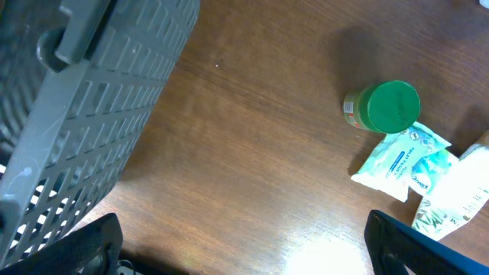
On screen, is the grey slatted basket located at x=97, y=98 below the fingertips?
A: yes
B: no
B
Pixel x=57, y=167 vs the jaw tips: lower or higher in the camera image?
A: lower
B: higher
B
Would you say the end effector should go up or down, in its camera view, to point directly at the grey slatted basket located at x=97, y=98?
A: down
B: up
B
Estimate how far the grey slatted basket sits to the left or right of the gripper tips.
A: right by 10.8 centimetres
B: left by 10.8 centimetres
B
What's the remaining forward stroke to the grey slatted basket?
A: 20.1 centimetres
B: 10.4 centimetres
B
